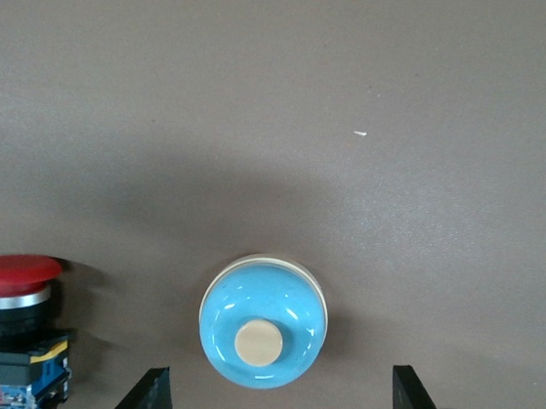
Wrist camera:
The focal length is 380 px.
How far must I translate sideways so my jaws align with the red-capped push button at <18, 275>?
Probably 11.7 centimeters left.
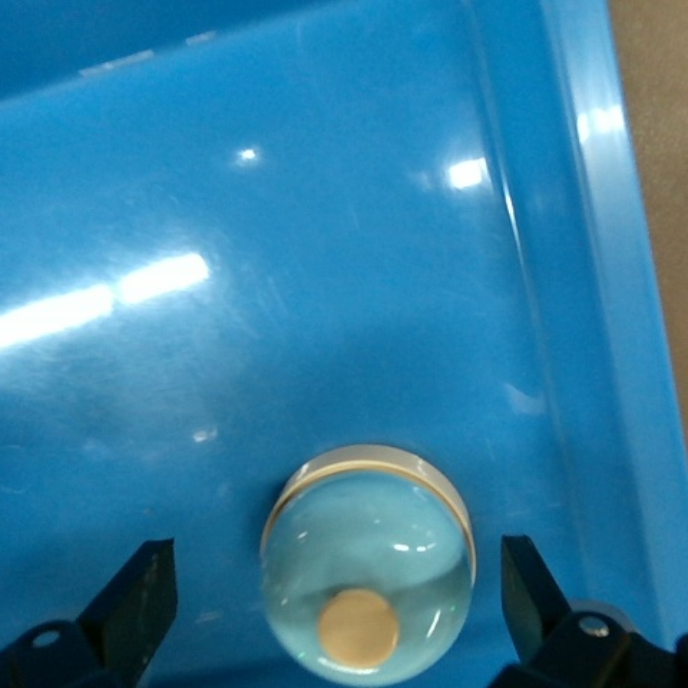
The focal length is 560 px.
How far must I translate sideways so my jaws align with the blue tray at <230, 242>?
Probably 3.2 centimeters left.
